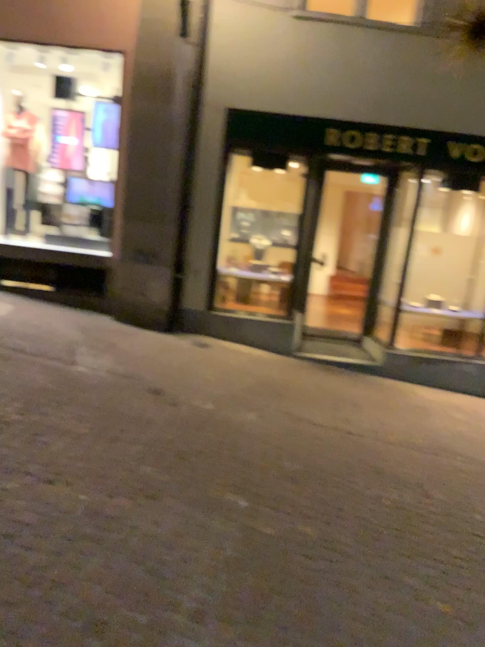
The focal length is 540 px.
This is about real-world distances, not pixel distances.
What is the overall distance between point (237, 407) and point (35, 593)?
2.91m

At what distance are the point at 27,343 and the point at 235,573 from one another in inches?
132

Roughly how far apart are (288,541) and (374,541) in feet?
1.75

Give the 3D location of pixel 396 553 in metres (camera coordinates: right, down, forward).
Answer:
(0.80, 1.23, 2.81)

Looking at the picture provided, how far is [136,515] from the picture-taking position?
8.32ft

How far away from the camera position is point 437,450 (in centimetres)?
464

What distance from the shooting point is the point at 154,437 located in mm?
3566

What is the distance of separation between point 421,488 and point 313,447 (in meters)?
0.80

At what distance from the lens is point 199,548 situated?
2.40m

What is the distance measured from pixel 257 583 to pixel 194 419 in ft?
6.38

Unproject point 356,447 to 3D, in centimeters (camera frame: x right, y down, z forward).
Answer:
(90, 103, 428)

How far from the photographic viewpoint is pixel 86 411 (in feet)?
12.2

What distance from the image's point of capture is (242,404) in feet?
15.7

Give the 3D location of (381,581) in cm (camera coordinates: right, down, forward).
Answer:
(65, 123, 252)

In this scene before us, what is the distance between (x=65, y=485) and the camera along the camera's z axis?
2.66 meters

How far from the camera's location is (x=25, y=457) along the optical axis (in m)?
2.86

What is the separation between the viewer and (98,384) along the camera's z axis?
14.4 ft
